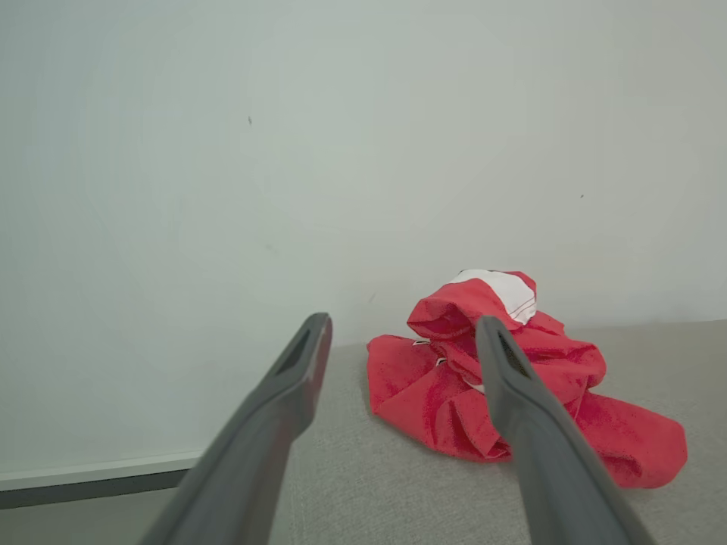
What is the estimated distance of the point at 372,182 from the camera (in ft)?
1.785

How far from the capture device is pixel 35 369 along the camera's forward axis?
0.531 metres

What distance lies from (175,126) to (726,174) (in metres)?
1.007

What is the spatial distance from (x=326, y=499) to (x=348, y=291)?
35.4cm

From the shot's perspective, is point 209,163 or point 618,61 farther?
point 618,61

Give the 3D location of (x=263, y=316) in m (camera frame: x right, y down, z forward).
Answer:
(-0.153, 0.067, 0.577)

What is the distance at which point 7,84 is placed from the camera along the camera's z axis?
427 millimetres

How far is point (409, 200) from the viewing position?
1.851 feet

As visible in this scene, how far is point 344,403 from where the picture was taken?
0.361 meters

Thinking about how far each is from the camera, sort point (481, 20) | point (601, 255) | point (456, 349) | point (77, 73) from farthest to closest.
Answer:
point (601, 255) > point (481, 20) > point (77, 73) > point (456, 349)

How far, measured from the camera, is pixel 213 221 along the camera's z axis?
1.700 ft

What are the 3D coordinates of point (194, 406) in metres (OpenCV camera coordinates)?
(-0.273, 0.217, 0.604)

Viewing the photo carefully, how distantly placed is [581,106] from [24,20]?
28.38 inches

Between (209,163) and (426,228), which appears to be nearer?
(209,163)

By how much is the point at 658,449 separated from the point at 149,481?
735 millimetres

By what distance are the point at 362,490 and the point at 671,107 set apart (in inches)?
31.25

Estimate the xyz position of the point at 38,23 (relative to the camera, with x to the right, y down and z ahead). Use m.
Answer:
(-0.341, -0.262, 0.416)

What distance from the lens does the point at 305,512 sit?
0.884ft

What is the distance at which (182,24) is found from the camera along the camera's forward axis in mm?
443

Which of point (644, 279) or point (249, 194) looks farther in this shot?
point (644, 279)

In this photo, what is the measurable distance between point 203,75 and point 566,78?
0.509 m

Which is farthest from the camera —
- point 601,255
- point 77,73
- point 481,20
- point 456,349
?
point 601,255

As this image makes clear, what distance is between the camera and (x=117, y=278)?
1.692 feet
